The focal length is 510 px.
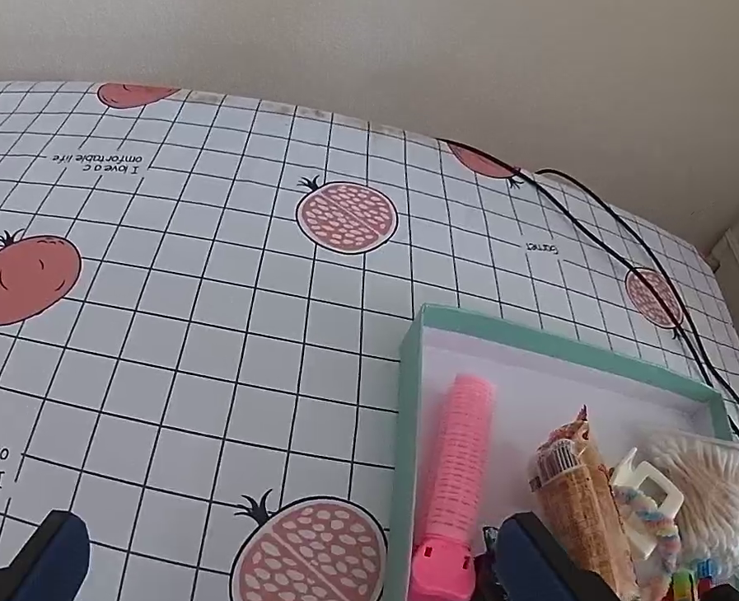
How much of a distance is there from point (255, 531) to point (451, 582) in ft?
0.282

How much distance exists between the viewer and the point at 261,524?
192mm

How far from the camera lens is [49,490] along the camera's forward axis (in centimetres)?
16.9

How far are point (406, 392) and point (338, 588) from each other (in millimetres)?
99

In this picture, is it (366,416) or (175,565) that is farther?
(366,416)

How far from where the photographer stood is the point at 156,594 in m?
0.160

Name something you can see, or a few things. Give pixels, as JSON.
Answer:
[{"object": "grid-print tablecloth", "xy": [128, 336]}]

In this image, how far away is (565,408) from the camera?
0.277m

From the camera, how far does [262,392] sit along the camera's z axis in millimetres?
228

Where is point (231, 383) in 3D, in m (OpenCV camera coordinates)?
(-0.063, 0.038, 0.226)

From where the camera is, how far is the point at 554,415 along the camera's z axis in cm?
27.2

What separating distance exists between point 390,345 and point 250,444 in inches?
3.66

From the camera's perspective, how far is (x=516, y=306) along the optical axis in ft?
1.049

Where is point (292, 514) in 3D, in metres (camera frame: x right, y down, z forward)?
(-0.031, 0.089, 0.198)

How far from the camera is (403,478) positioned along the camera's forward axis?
0.709ft

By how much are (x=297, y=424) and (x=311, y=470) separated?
0.022m

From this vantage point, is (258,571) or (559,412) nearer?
(258,571)

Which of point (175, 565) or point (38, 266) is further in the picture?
point (38, 266)
